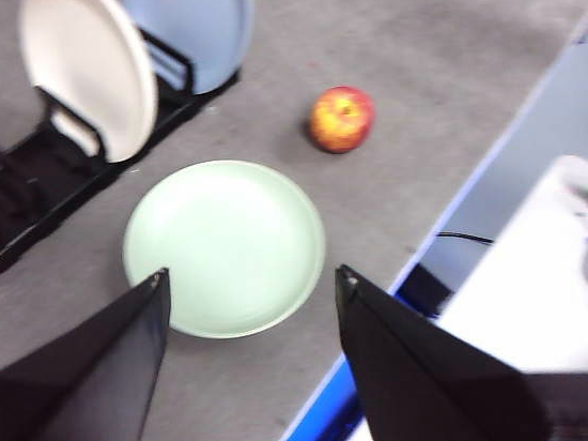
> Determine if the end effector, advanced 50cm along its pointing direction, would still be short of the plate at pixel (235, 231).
no
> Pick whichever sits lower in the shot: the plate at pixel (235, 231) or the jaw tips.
the jaw tips
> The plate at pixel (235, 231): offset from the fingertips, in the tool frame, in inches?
0.8in to the left, then 6.3in down, then 14.4in forward
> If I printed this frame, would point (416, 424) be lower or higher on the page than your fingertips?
lower
